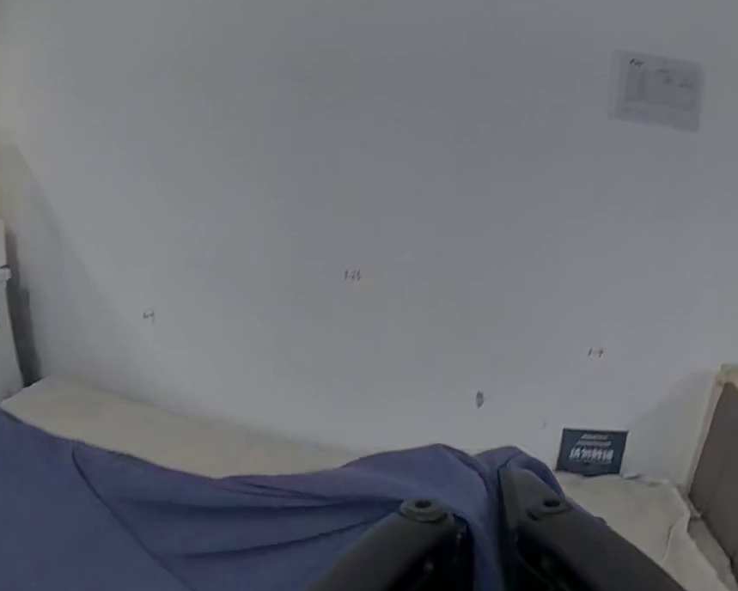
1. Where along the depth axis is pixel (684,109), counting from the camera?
The range from the camera to pixel (684,109) is 88.8cm.
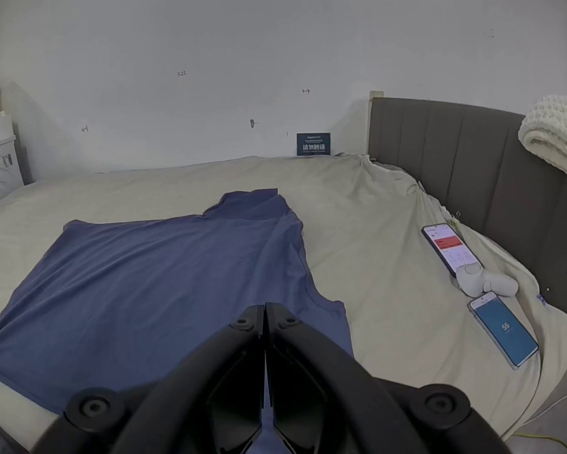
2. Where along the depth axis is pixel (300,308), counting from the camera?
The range from the camera to pixel (300,308) is 36.4cm.
